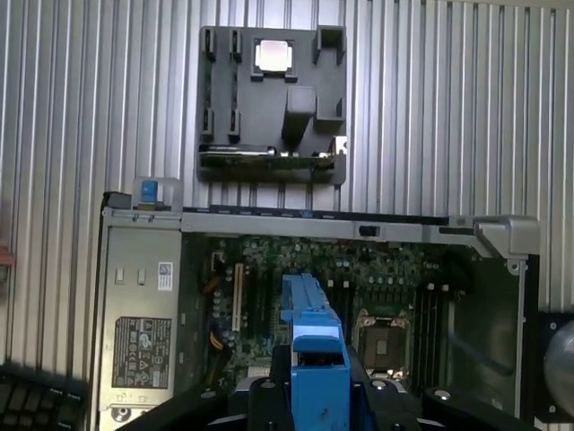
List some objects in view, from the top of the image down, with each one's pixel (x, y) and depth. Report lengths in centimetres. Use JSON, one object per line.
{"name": "green motherboard", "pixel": [372, 287], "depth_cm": 47.9}
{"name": "black keyboard", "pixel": [32, 400], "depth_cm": 44.2}

